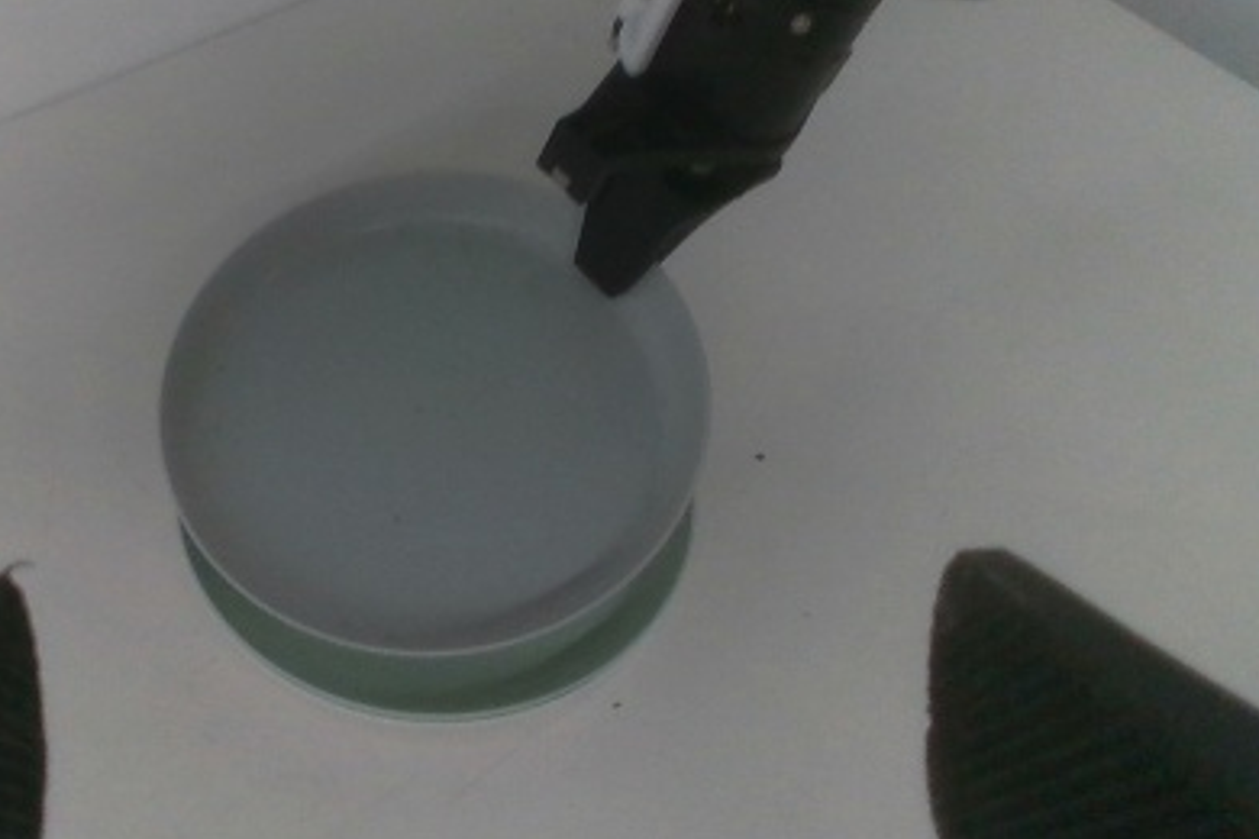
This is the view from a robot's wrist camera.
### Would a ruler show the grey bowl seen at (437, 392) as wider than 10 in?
Nope.

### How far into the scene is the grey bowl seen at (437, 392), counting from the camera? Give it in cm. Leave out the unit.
51.9

